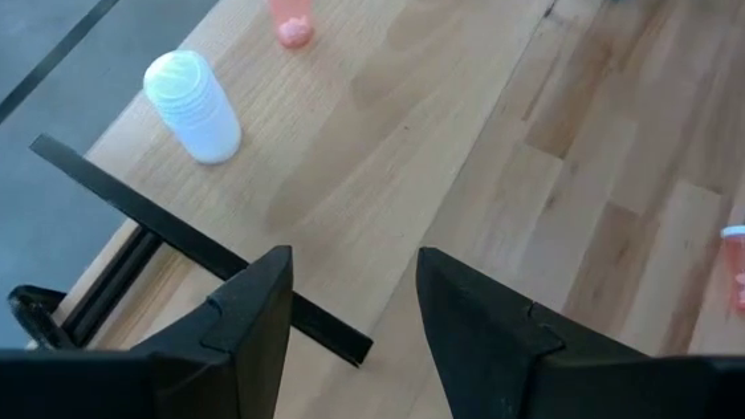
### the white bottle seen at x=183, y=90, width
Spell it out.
three centimetres

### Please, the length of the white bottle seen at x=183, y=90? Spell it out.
six centimetres

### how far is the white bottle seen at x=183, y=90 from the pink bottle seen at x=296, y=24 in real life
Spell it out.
ten centimetres

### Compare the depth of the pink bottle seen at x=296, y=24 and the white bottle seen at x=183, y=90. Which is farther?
the pink bottle

